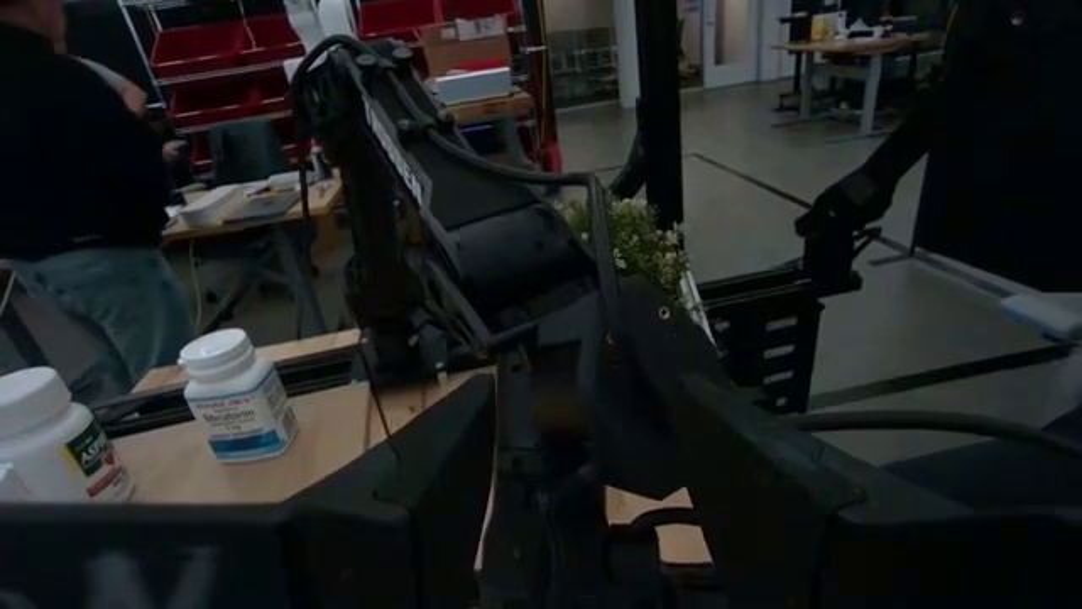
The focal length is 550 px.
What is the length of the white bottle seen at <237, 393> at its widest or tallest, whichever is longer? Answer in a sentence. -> I'd say 9 cm.
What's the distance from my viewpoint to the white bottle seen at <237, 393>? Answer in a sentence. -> I'd estimate 35 cm.
